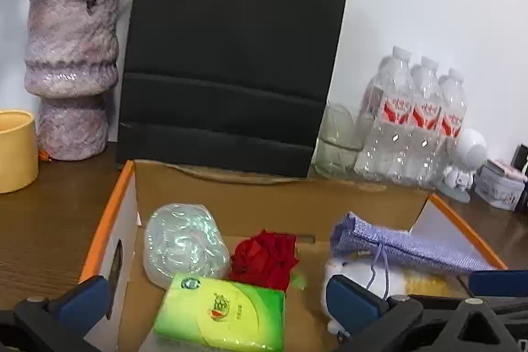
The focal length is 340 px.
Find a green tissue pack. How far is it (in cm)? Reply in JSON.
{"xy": [208, 312], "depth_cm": 16.9}
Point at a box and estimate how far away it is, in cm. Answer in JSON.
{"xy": [244, 202], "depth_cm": 32.5}
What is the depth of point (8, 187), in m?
0.347
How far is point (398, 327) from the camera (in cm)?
7.5
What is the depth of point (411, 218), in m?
0.352
